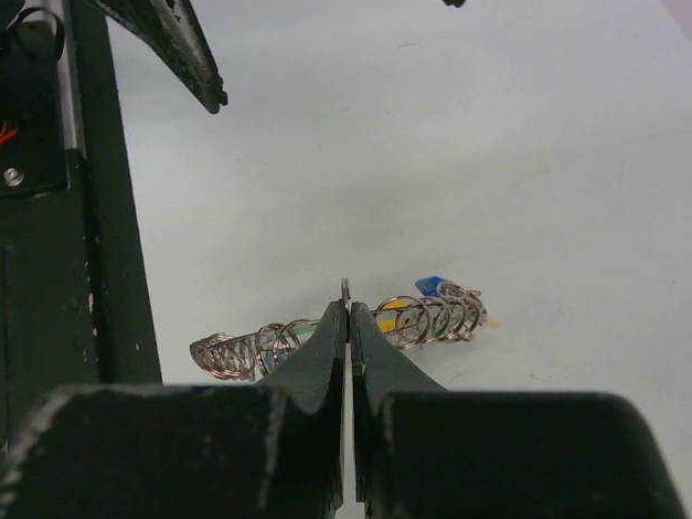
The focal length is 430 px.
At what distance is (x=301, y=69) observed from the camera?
464 mm

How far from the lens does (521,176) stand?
44.1 centimetres

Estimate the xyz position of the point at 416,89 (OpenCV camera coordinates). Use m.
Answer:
(0.077, -0.185, 0.470)

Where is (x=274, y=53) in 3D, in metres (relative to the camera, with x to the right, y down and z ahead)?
(-0.078, -0.224, 0.469)

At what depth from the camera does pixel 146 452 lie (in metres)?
0.032

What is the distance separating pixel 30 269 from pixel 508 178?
43.8cm

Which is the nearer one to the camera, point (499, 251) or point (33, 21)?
point (499, 251)

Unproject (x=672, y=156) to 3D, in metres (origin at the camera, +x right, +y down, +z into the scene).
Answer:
(0.367, -0.116, 0.474)

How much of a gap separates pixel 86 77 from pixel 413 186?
1.133ft

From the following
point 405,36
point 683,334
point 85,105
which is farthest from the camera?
point 405,36

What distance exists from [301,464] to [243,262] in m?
0.333

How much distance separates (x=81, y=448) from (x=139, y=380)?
1.092ft

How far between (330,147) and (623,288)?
312mm

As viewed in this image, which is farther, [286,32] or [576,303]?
[286,32]

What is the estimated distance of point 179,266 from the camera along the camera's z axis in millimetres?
364

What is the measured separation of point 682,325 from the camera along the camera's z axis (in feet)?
1.287

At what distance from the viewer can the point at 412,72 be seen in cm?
48.0

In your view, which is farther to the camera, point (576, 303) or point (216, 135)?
point (216, 135)

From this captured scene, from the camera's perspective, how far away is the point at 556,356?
368mm

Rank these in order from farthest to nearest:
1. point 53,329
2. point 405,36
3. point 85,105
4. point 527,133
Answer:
point 405,36 → point 527,133 → point 85,105 → point 53,329

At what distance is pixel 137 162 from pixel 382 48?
0.293m

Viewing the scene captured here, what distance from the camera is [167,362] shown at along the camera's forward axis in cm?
33.2

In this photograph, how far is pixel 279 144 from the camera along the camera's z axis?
423 mm
